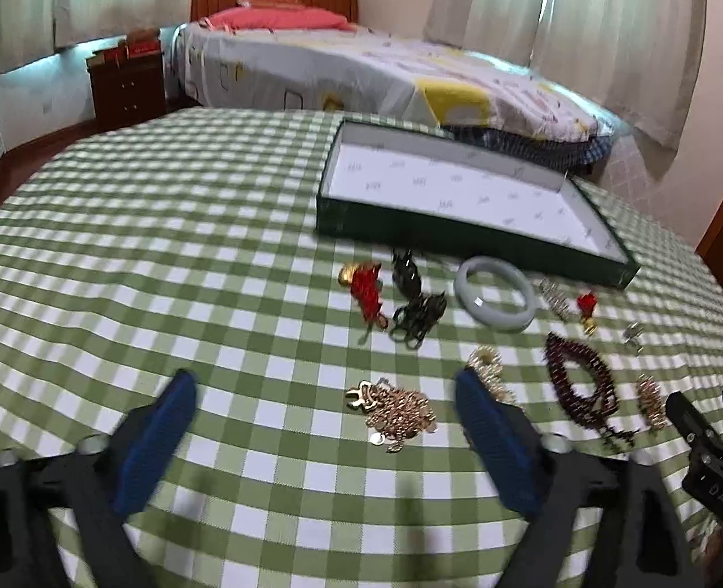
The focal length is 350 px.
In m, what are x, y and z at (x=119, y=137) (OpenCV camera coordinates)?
(-0.348, -0.229, 0.378)

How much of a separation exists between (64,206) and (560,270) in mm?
493

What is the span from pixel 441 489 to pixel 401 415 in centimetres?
4.5

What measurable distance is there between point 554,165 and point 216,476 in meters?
1.364

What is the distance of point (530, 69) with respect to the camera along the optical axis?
144.0 cm

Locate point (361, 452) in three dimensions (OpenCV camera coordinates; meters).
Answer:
(0.001, 0.078, 0.158)

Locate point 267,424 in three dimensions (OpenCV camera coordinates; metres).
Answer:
(-0.046, 0.065, 0.160)

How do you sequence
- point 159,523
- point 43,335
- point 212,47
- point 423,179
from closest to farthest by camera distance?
point 159,523
point 43,335
point 423,179
point 212,47

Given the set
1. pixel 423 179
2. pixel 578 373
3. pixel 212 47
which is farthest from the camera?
pixel 212 47

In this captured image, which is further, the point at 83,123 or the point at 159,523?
the point at 83,123

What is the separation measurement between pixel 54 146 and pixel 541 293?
8.248 ft

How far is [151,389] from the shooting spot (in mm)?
157

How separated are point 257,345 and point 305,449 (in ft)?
0.223

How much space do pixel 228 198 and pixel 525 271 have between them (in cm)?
27.6

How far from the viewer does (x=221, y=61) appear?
3.499ft

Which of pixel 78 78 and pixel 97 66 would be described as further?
pixel 78 78

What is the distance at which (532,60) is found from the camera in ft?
4.647

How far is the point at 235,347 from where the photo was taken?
187 millimetres

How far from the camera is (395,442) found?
16.4 cm

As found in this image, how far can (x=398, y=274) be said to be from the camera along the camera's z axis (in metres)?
0.244

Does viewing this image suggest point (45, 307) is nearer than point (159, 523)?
No

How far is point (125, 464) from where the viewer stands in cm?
5.4

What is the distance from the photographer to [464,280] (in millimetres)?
247
